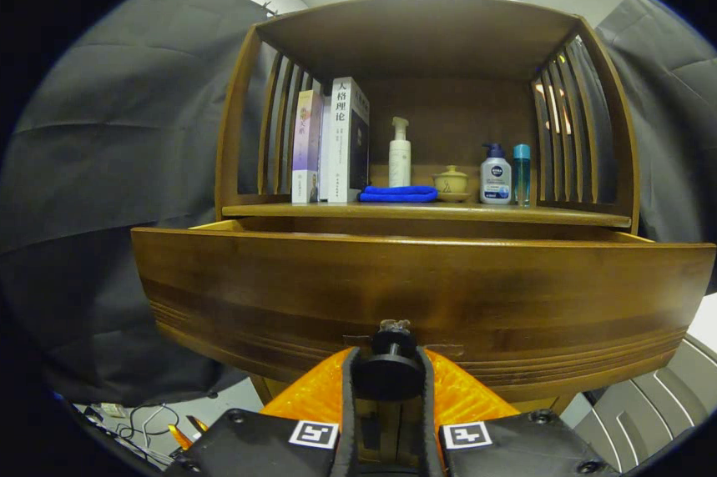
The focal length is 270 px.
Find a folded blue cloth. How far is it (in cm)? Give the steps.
Location: (398, 193)
Edge pixels: (359, 194), (437, 194)
Size in the image = 437 − 359 = 78 px
True size ≈ 13.9 cm
Depth = focal length × true size / size in the image = 270 × 13.9 / 78 = 48.1 cm
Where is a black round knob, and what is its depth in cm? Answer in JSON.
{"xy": [390, 373], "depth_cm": 11.4}
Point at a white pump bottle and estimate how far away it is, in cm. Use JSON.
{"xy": [400, 153], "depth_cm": 51.8}
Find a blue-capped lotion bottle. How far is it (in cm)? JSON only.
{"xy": [496, 173], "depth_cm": 50.0}
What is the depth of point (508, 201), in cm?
51.3
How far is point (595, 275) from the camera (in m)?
0.141
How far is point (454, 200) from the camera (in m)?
0.534
